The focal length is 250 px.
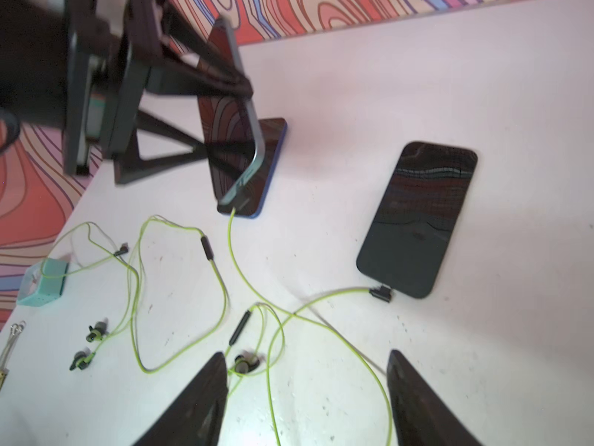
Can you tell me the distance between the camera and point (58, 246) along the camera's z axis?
49.6 cm

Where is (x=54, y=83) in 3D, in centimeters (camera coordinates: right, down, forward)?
(-12.5, -6.7, 13.4)

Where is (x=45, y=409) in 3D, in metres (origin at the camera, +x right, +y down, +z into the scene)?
(-0.335, 0.233, 0.349)

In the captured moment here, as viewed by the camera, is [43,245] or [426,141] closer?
[426,141]

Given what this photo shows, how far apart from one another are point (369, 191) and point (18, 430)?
55.1 cm

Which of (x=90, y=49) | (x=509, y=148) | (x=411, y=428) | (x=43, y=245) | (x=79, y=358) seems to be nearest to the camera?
(x=411, y=428)

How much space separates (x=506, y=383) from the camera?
17.8 cm

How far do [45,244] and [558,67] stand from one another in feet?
2.842

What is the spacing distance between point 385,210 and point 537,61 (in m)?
0.226

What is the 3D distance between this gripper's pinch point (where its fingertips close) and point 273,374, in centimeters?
17.9

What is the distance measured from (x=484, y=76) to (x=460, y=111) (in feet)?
0.169

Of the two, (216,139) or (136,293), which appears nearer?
(216,139)

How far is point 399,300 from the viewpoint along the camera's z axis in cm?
22.7

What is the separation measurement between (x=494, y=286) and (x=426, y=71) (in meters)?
0.255

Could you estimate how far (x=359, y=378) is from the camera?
217 mm

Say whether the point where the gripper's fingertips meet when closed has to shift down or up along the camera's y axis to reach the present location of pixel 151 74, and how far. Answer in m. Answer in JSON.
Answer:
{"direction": "up", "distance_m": 0.123}

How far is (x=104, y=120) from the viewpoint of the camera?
149 millimetres

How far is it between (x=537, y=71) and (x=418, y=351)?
0.300m

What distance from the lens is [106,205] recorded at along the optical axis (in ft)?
1.586

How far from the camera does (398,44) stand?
1.142 ft

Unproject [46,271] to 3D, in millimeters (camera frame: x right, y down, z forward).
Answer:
(-411, 75, 429)

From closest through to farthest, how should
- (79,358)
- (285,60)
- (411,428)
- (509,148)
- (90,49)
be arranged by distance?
(411,428), (90,49), (509,148), (79,358), (285,60)

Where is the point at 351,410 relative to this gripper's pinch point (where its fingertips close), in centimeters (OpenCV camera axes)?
(4.2, 9.8, 11.5)

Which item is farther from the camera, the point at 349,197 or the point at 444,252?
the point at 349,197

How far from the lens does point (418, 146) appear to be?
0.885ft

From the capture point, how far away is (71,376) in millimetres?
354

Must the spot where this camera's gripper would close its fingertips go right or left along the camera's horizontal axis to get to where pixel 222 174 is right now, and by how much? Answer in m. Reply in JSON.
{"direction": "left", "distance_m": 0.068}
